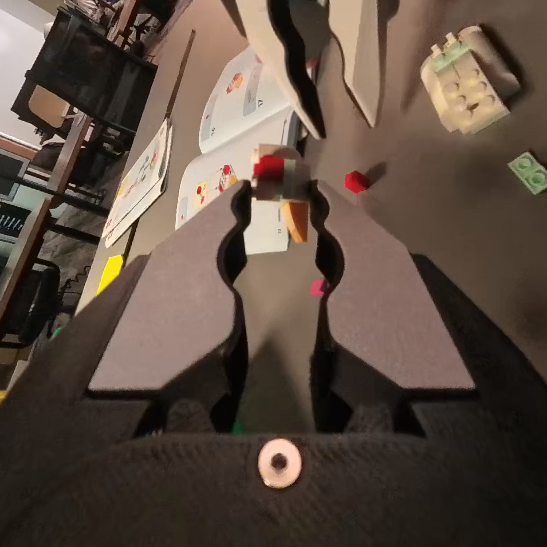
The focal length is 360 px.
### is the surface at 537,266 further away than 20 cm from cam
no

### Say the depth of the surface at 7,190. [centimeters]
That's 180.4 cm.

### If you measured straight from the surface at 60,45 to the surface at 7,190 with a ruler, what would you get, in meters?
Just about 0.776 m.

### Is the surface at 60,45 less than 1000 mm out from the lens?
no

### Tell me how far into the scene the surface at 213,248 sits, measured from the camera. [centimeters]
Somewhere near 9.7 cm.

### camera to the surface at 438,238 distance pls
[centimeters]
Approximately 15.5 cm.

